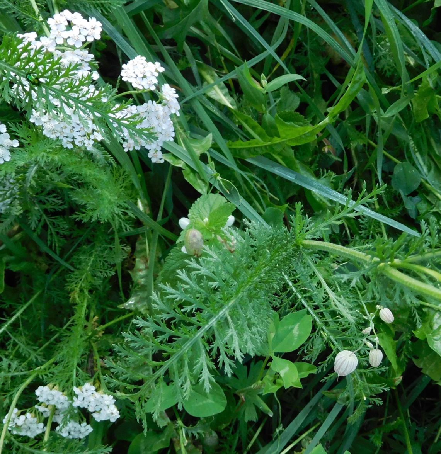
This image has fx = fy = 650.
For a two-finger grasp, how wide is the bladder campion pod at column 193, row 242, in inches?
0.4 in
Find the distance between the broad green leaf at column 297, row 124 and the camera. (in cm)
37.1 cm
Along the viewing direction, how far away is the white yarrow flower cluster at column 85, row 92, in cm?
28.9 cm
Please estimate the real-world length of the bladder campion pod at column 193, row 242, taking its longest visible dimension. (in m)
0.013 m
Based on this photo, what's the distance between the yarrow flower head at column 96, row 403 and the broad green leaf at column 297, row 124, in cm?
18.6 cm
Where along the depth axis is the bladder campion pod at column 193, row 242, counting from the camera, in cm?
30.8 cm
